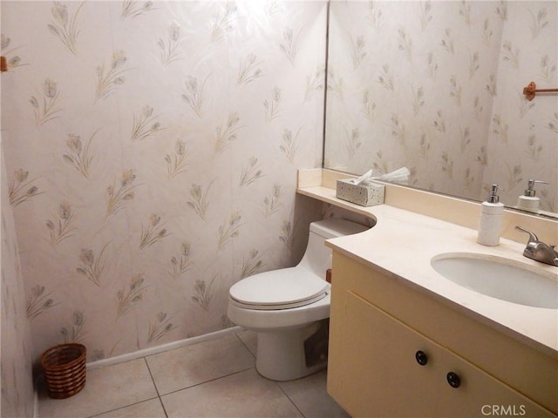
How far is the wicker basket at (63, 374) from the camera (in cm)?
156.5
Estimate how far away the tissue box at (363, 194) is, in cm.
167.7
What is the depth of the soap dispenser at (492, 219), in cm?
115.1
